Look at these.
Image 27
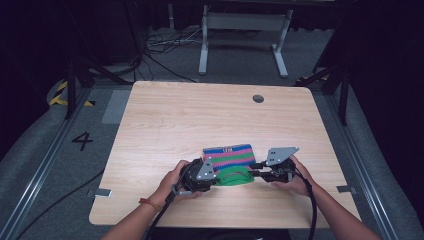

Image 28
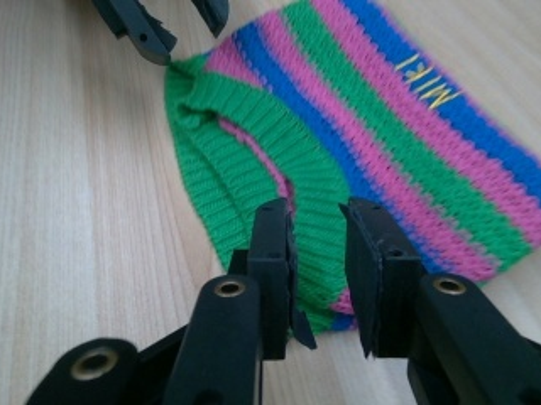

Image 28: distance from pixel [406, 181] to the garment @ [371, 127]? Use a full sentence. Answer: The straight-line distance between pixel [406, 181] and the garment @ [371, 127] is 3.4 cm.
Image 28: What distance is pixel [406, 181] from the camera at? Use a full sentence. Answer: Measured from the camera, pixel [406, 181] is 16.2 cm away.
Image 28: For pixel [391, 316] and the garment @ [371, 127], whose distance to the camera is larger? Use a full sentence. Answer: Of the pair pixel [391, 316] and the garment @ [371, 127], the one farther out is the garment @ [371, 127].
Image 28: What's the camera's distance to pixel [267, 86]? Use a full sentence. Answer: The estimated depth of pixel [267, 86] from the camera is 19.2 cm.
